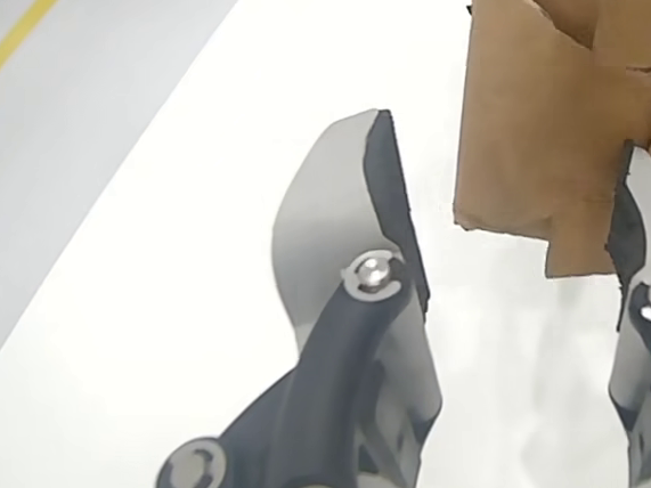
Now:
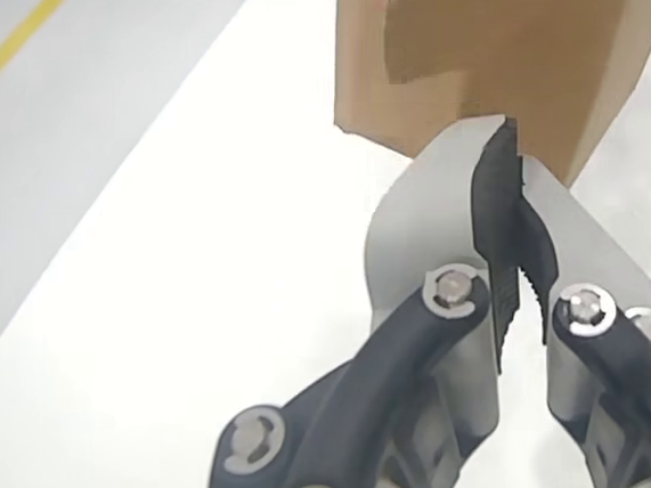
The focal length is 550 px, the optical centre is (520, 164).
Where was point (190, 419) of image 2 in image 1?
[205, 423]
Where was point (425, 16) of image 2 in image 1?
moved
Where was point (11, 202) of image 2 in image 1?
[15, 203]
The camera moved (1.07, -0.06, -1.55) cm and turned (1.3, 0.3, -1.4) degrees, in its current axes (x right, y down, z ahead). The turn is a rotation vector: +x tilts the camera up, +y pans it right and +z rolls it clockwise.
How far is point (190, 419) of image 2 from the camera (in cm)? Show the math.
In image 1: (205, 423)
Lens distortion: too large to triangulate
Estimated depth ≈ 31.7 cm
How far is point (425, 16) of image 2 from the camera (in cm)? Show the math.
In image 1: it moved, so can't triangulate
Estimated depth ≈ 13.8 cm
